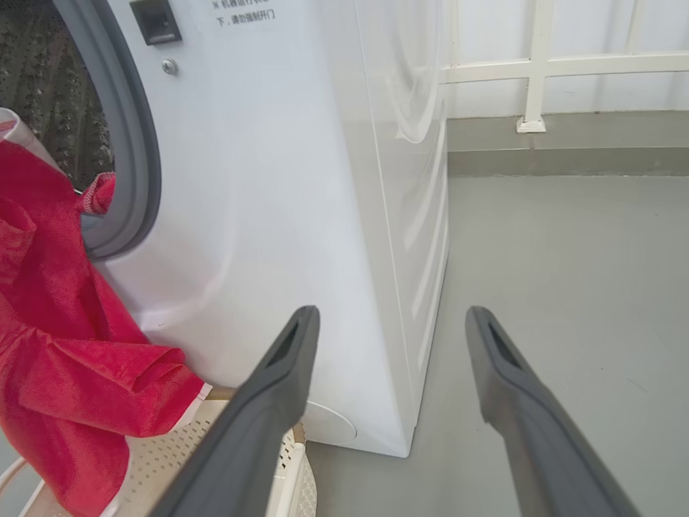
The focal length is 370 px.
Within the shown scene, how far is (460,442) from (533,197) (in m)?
0.719

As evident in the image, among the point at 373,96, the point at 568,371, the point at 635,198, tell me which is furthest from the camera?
the point at 635,198

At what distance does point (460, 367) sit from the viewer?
0.557 m

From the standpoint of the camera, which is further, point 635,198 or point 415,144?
point 635,198

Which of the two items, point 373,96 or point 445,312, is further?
point 445,312

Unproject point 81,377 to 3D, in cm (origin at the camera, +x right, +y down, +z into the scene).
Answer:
(-25.3, 11.6, 37.6)

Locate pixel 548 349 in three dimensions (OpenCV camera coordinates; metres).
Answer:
(0.324, 0.145, 0.550)

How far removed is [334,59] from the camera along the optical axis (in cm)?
19.1

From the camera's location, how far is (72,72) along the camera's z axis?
2.193 feet

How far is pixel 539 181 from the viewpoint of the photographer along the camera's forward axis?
100.8 cm

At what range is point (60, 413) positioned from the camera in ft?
1.220

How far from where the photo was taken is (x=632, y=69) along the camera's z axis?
0.916 m

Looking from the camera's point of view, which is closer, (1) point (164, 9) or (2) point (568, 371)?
(1) point (164, 9)

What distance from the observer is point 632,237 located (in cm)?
73.6

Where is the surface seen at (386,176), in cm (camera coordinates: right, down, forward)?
(3.3, -6.1, 28.7)

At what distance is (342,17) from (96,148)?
24.76 inches

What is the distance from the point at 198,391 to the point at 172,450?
0.412 ft

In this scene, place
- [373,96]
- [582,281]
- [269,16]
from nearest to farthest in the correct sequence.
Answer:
[269,16] < [373,96] < [582,281]

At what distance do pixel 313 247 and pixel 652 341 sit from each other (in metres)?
0.579

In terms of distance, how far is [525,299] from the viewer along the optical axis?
65.6 cm

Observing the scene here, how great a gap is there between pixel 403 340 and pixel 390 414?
0.079m

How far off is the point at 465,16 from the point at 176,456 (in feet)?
3.962

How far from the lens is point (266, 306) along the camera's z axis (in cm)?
31.7
